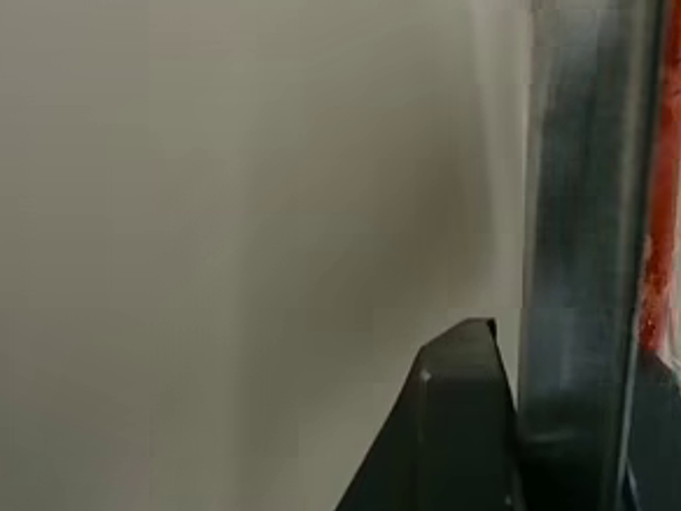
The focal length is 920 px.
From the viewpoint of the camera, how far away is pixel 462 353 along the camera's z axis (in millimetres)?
80

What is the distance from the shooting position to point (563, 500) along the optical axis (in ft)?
0.204

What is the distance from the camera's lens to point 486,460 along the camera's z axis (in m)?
0.065

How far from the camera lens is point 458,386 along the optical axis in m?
0.073

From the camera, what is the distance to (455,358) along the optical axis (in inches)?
3.12

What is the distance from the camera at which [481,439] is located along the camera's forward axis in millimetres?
67
